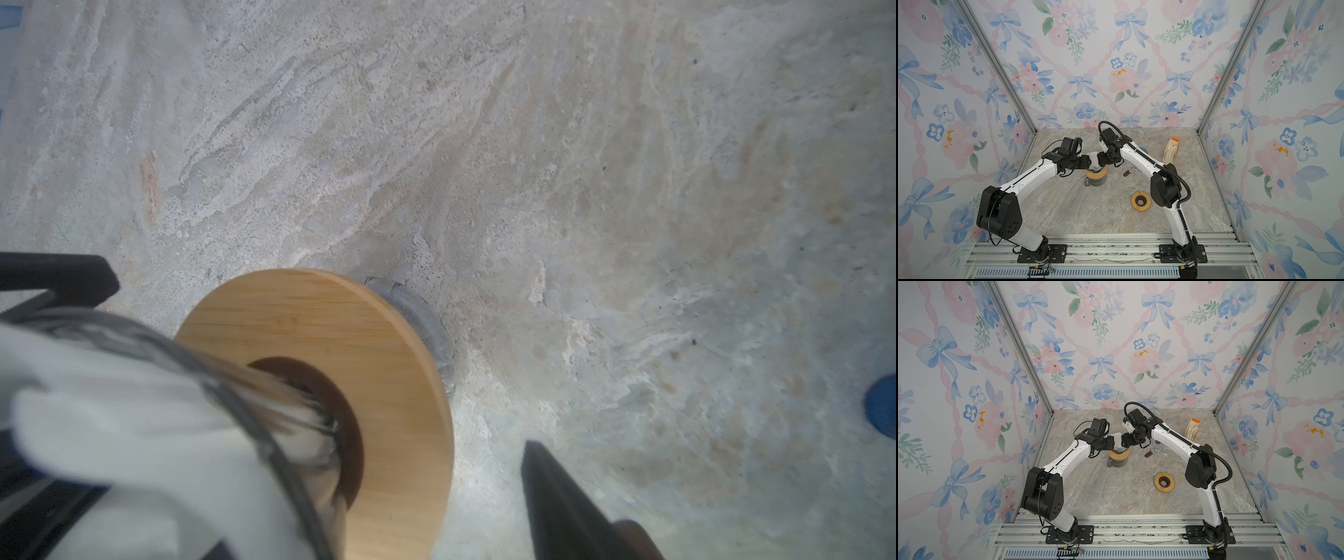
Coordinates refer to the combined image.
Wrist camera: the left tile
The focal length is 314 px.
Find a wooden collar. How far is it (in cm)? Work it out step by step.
Location: (315, 315)
Endpoints: (248, 273), (441, 524)
Apparent size = sqrt((441 - 248)**2 + (524 - 273)**2) = 317 px
Actual size ~ 10.4 cm
Distance from the camera = focal length * actual size / apparent size = 314 * 10.4 / 317 = 10.3 cm
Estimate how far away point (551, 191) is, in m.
0.19
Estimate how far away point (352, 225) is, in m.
0.22
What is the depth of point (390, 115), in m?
0.21
